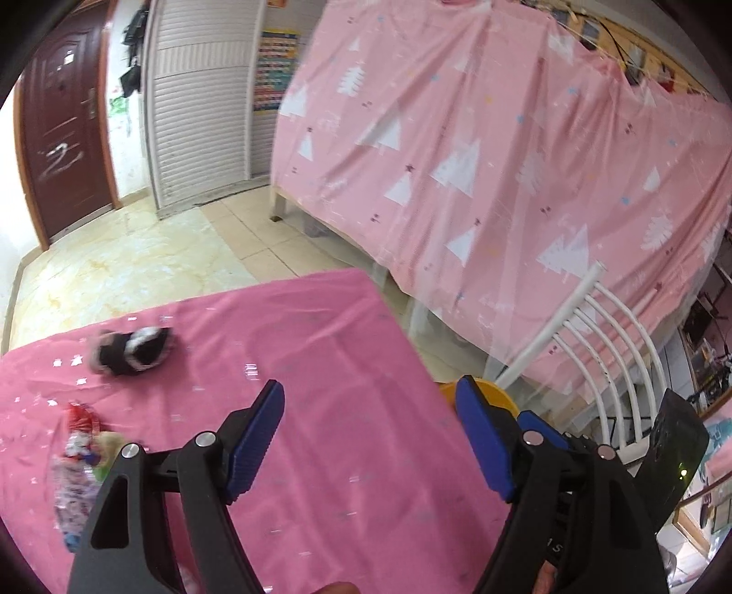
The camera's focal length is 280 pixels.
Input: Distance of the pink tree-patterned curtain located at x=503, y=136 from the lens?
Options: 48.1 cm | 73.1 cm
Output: 73.1 cm
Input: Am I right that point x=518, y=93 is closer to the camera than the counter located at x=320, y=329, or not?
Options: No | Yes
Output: No
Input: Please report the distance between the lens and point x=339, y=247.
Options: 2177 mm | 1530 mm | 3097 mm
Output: 1530 mm
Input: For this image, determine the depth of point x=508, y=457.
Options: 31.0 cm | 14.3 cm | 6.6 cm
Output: 6.6 cm
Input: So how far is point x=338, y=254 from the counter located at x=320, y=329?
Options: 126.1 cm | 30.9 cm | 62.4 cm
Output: 126.1 cm
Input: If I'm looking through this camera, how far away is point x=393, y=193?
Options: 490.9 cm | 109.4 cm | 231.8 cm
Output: 109.4 cm
